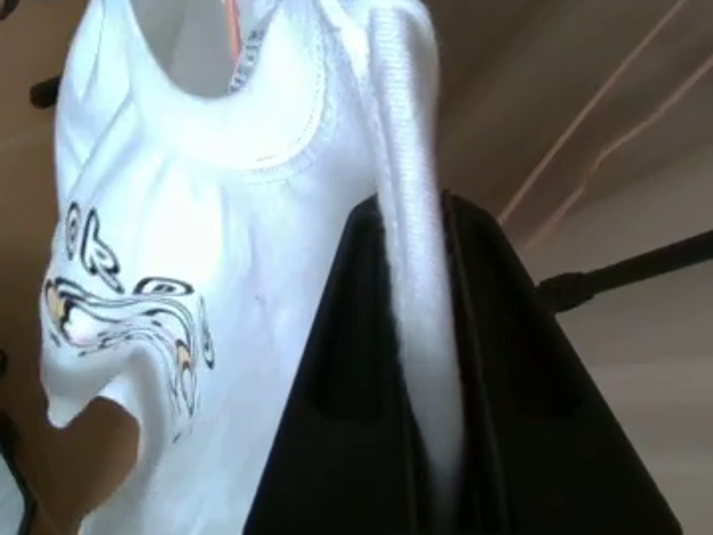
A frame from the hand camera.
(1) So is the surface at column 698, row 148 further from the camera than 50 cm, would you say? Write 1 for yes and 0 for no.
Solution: 1
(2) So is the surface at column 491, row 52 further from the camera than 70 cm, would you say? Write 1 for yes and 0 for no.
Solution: 1
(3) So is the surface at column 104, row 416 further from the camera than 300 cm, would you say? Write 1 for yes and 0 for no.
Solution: 0
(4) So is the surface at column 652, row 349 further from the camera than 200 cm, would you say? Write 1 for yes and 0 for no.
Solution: 0
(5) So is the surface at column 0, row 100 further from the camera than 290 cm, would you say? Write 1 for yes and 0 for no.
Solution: 0
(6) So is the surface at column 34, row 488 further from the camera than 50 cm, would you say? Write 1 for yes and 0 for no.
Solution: 1
